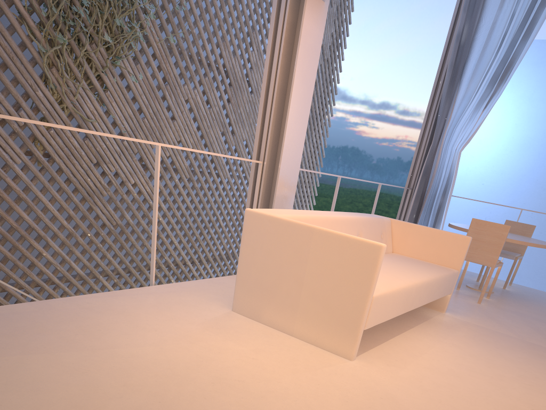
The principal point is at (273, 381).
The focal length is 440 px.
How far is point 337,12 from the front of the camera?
15.2 feet

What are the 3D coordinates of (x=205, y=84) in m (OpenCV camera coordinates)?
(-0.52, -2.30, 3.40)

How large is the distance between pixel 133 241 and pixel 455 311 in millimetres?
2414

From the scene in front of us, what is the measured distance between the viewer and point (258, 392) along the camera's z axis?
1.06 metres

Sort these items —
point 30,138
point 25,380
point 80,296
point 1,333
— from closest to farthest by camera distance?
1. point 25,380
2. point 1,333
3. point 80,296
4. point 30,138

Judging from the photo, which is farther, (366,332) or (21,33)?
(21,33)

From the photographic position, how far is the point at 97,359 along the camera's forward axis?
107cm

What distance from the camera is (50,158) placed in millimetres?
2655

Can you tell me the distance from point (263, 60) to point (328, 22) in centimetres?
127

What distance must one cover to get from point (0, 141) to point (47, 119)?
1.06 ft

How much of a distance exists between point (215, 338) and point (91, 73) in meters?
2.33

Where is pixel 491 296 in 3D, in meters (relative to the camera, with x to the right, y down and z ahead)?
(1.31, -0.51, 2.64)

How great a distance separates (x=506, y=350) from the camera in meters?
1.71

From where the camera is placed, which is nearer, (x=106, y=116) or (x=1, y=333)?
(x=1, y=333)

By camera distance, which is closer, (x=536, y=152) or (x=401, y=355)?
(x=401, y=355)

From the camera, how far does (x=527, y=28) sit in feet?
8.79

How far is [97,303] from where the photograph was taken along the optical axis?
1.41m

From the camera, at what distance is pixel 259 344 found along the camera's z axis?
1.33m

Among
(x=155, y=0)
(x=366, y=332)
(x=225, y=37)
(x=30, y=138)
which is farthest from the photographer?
(x=225, y=37)

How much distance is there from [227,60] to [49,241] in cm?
212

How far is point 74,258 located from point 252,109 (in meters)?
2.25

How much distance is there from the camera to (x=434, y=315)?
6.57 feet

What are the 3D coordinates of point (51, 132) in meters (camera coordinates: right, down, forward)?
(-1.28, -1.44, 2.54)
